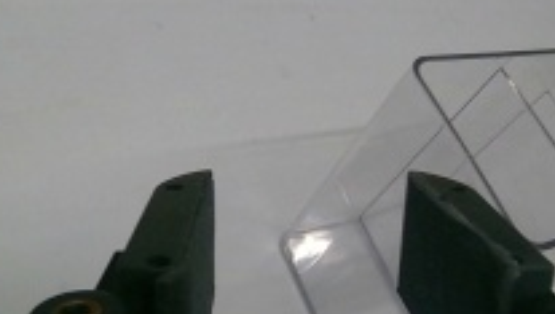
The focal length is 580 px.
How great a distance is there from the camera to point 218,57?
0.929 feet

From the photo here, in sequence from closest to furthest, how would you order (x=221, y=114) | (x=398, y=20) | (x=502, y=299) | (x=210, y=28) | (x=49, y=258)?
(x=502, y=299)
(x=49, y=258)
(x=221, y=114)
(x=210, y=28)
(x=398, y=20)

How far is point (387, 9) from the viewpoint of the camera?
0.361m

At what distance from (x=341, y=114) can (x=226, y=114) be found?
61mm

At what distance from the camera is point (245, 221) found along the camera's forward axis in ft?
0.774

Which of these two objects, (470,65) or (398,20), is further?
(398,20)

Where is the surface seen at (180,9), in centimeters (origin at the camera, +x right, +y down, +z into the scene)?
(-4.7, -7.2, 29.3)

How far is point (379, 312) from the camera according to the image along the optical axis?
0.758 ft

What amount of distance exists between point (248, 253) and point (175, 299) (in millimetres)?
154

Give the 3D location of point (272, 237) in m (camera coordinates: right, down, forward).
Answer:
(-0.002, 0.033, 0.236)

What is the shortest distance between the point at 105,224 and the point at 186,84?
81mm

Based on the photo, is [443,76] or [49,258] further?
[49,258]

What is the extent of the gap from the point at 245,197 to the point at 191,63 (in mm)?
73

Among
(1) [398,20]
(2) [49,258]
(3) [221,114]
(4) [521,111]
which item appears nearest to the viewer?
(2) [49,258]

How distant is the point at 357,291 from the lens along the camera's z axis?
0.762 ft

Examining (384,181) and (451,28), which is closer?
(384,181)

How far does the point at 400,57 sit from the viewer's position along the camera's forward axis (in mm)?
338

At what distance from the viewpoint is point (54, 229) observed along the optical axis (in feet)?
0.672

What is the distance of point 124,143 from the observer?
0.237 meters

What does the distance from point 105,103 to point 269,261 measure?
0.309 ft

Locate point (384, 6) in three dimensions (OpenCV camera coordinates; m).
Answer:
(0.064, -0.089, 0.361)

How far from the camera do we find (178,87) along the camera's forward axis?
0.863ft

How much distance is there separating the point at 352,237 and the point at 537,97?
89mm
